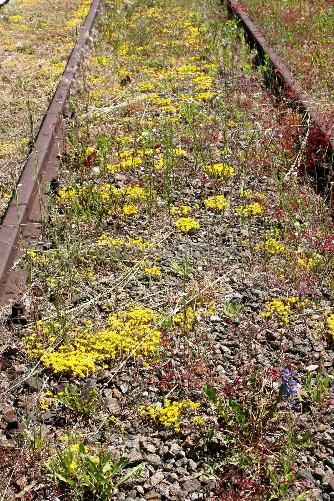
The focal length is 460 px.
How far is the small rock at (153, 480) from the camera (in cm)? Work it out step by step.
Opposite edges: (144, 488), (163, 473)
Real span ≈ 12.7 cm
Span in pixels = sqrt((163 - 144)^2 + (488 - 473)^2) = 24 px
Distance from the camera = focal length * real span / span in pixels = 460 * 12.7 / 24 = 243.4 cm
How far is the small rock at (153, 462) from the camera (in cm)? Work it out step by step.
Opposite edges: (146, 456), (158, 466)
Real span ≈ 9.3 cm
Span in pixels = sqrt((158 - 146)^2 + (466 - 456)^2) = 16 px
Distance from the camera = focal length * real span / span in pixels = 460 * 9.3 / 16 = 267.4 cm
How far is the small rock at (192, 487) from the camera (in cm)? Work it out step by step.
Opposite edges: (182, 488), (200, 484)
Real span ≈ 9.7 cm
Span in pixels = sqrt((200 - 182)^2 + (488 - 484)^2) = 18 px
Distance from the camera = focal length * real span / span in pixels = 460 * 9.7 / 18 = 247.9 cm
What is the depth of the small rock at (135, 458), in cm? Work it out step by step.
Opposite edges: (125, 457), (140, 452)
Real span ≈ 8.7 cm
Span in pixels = sqrt((140 - 125)^2 + (457 - 452)^2) = 16 px
Distance from the camera = focal length * real span / span in pixels = 460 * 8.7 / 16 = 250.1 cm
